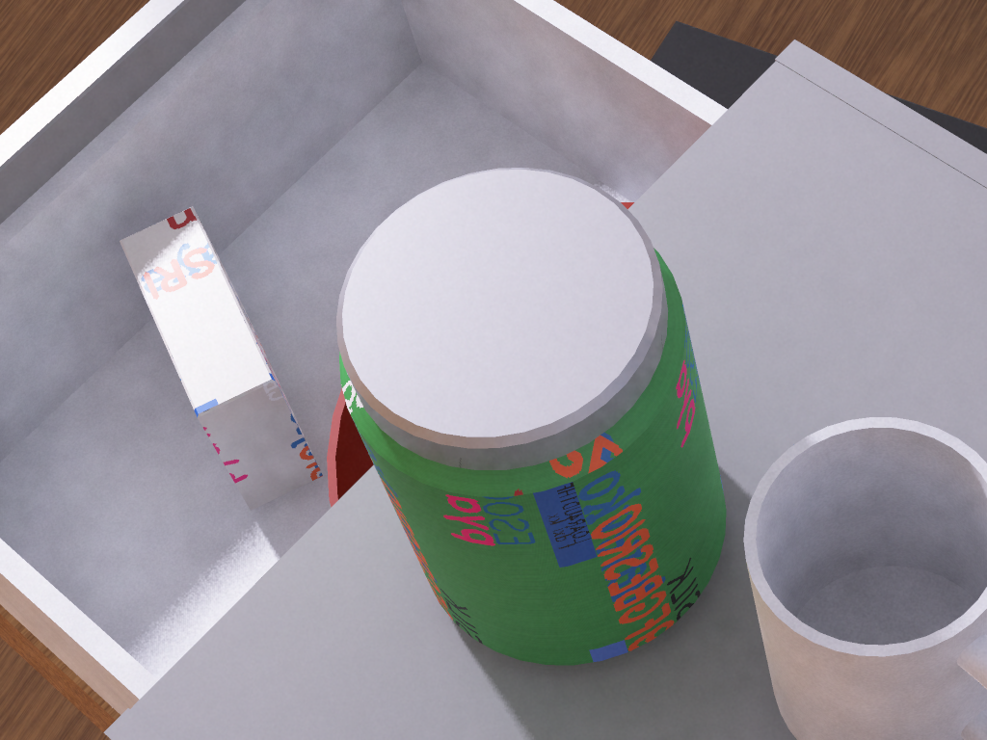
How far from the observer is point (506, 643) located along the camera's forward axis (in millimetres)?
677

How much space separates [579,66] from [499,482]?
29.6 centimetres

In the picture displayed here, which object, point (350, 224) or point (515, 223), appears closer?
point (515, 223)

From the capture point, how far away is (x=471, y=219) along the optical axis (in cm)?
61.6

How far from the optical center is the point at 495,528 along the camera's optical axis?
2.007ft

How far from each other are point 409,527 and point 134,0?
1.916m

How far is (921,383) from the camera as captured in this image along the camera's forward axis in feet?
2.339

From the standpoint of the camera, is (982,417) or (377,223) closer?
(982,417)

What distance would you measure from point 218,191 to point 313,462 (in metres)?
0.117

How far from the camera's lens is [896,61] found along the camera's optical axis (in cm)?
227.6

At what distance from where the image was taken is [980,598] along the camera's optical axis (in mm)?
586

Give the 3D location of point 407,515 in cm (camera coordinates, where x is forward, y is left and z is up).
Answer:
(63.6, 2.2, -3.8)

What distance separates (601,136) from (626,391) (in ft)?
1.035

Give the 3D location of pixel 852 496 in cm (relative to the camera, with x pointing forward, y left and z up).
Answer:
(64.5, -9.4, -3.3)

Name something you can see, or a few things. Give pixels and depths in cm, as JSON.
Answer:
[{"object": "jar", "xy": [535, 412], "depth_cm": 58.3}]

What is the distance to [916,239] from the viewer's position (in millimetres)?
738

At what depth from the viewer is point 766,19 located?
2328mm

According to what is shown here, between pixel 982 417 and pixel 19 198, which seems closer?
pixel 982 417
